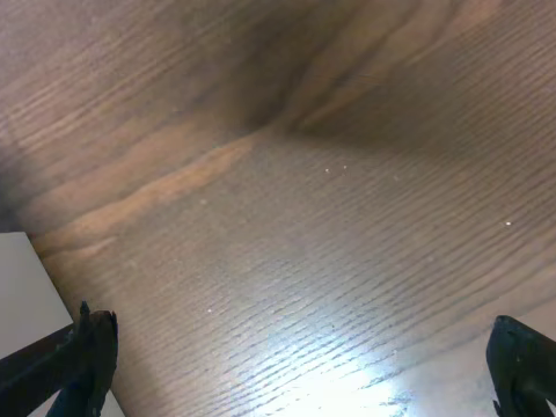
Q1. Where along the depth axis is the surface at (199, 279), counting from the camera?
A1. 244 millimeters

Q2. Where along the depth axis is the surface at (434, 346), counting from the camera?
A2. 224 millimeters

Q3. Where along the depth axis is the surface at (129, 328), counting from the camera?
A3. 250 millimeters

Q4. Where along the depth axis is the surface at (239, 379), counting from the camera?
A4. 240 millimeters

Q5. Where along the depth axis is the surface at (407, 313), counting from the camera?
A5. 226 millimeters

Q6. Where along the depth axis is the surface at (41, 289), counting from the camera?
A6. 245 millimeters

